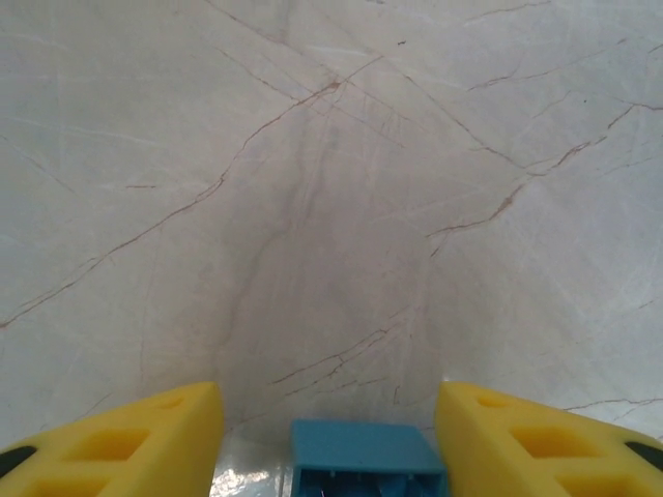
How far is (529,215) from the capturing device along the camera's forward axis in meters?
0.107

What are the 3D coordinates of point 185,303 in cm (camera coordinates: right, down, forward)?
(-3.4, 1.3, 9.7)

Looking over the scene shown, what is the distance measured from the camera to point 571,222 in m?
0.109

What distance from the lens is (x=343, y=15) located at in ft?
0.325

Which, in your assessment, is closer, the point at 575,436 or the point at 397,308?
the point at 575,436

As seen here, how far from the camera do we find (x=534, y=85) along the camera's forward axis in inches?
4.18

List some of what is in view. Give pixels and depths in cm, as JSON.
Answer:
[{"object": "lego", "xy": [367, 458], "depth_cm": 8.4}]

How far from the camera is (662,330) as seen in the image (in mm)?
114

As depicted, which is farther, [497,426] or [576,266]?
[576,266]

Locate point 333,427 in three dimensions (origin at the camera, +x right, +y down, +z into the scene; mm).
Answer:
(2, 42, 96)

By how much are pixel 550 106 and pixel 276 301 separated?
8.8cm

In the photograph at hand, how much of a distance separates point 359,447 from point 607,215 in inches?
3.54

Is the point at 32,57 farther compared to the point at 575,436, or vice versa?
the point at 32,57

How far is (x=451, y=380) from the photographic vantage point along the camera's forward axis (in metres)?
0.106

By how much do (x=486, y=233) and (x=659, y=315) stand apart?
57 mm

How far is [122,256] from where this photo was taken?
95mm

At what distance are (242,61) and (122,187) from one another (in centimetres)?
4.1

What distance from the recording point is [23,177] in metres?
0.092
